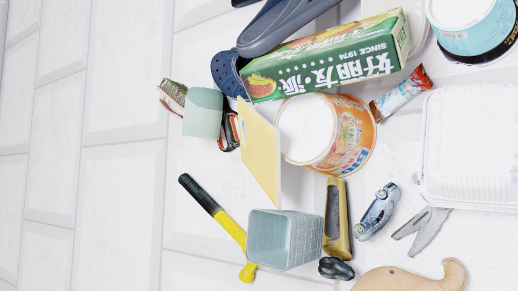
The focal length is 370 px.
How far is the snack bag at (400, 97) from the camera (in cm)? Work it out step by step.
Edges: (371, 113), (428, 75)
True size ≈ 10.6 cm
Size in the image = sqrt((428 - 371)^2 + (113 - 75)^2) = 69 px
Depth = focal length * true size / size in the image = 370 * 10.6 / 69 = 56.8 cm
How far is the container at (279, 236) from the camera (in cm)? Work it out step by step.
Edges: (246, 239), (322, 239)
True size ≈ 13.1 cm
Size in the image = 322 - 246 = 76 px
Depth = focal length * true size / size in the image = 370 * 13.1 / 76 = 63.8 cm
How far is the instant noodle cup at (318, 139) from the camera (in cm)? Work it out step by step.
Edges: (272, 123), (376, 123)
True size ≈ 17.2 cm
Size in the image = 376 - 272 = 104 px
Depth = focal length * true size / size in the image = 370 * 17.2 / 104 = 61.2 cm
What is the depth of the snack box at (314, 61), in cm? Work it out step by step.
Edges: (243, 86), (409, 35)
True size ≈ 26.5 cm
Size in the image = sqrt((409 - 243)^2 + (86 - 35)^2) = 174 px
Depth = focal length * true size / size in the image = 370 * 26.5 / 174 = 56.4 cm
